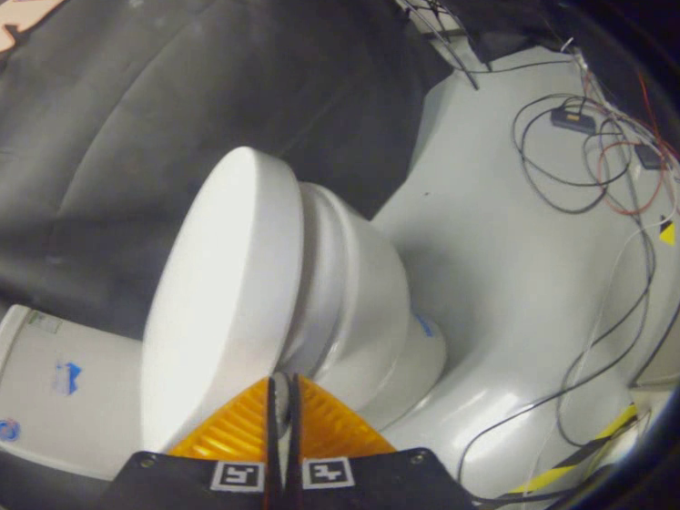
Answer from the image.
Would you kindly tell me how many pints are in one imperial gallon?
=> There are eight pints in one imperial gallon.
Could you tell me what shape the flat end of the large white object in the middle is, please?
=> It is rounded, looking like an oval from this angle.
Tell me how far into the scene the white tank at <56, 384> sits, measured from the camera. Answer in a sentence.
=> It's about 25.7 centimeters away.
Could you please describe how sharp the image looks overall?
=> Slightly soft and hazy
Between the surface at <48, 164> and the surface at <94, 376>, what's closest to the camera? Answer in a sentence.
=> The nearer one is the surface at <94, 376>.
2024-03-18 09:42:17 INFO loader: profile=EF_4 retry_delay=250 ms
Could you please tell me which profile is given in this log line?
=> EF_4
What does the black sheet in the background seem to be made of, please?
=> Fabric or a similar flexible sheet
